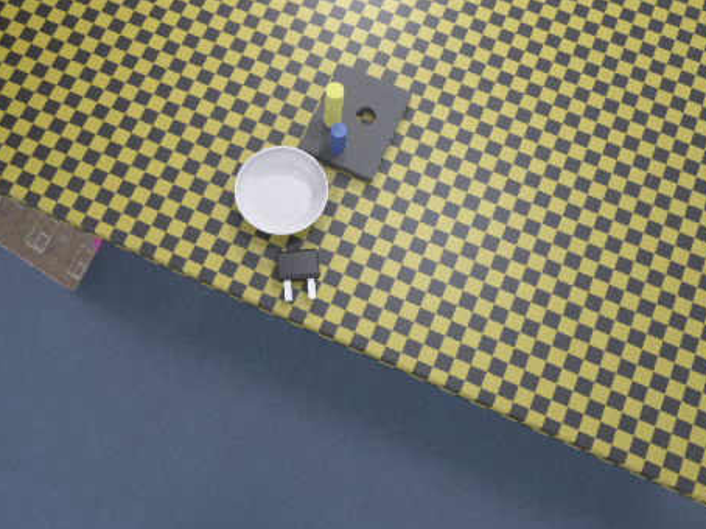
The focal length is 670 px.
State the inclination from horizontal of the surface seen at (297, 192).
0°
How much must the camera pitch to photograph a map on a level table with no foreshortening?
15°
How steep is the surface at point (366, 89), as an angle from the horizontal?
0°
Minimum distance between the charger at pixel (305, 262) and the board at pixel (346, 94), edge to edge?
88 millimetres
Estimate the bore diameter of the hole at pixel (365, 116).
20 millimetres
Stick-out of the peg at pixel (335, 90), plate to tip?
59 millimetres
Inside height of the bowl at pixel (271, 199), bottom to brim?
17 millimetres
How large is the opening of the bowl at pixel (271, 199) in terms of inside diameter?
85 millimetres
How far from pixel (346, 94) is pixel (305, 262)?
180 millimetres
